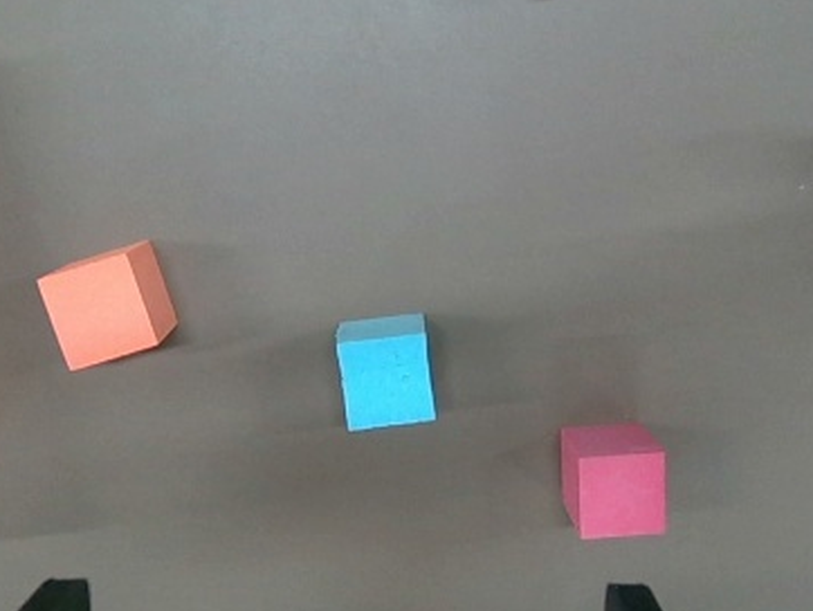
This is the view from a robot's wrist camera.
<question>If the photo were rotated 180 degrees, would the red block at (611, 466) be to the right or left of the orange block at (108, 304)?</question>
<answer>Left</answer>
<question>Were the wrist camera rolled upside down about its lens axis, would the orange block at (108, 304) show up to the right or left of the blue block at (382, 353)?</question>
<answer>Right</answer>
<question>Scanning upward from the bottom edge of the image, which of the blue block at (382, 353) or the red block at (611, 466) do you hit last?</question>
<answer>The blue block</answer>
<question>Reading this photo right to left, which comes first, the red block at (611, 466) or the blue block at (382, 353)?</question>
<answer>The red block</answer>
